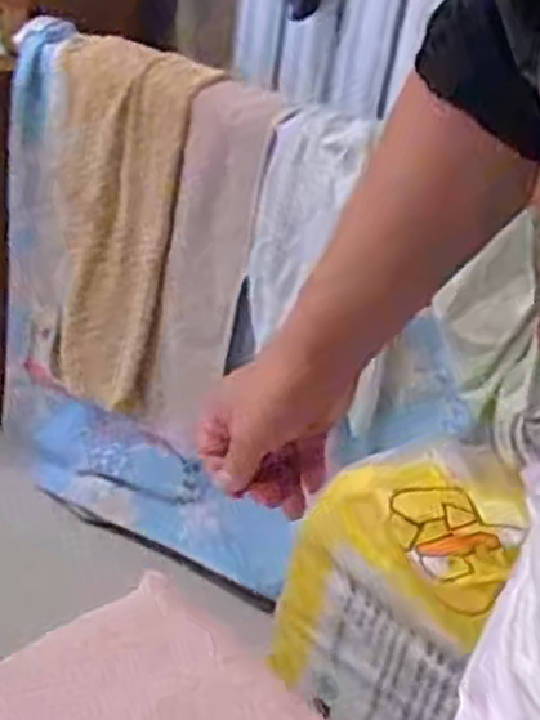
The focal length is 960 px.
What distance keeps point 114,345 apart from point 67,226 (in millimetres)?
189

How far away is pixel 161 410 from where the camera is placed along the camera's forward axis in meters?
1.335

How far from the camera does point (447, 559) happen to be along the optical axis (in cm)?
83.2

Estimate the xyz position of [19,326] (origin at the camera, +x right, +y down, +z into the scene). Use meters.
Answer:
(-0.381, -0.052, 1.421)

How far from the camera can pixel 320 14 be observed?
124.1 centimetres

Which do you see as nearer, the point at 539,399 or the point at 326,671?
the point at 539,399

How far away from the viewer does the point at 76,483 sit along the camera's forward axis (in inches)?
56.81

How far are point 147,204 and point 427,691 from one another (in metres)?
0.669

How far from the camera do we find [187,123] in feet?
3.810

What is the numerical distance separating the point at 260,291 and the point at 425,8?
38.3 centimetres

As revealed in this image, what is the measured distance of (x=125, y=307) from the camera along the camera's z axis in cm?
134.3

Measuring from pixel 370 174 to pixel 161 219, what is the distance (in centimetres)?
79.9

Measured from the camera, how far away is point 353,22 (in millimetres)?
1231

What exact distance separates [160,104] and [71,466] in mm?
589

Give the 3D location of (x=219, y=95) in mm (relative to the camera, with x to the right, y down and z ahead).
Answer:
(-64, -320, 1178)

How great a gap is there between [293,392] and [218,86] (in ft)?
2.453

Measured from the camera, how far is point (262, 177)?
1096 millimetres

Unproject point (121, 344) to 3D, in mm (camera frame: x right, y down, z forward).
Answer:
(-216, -22, 1372)

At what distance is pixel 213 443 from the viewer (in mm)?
579
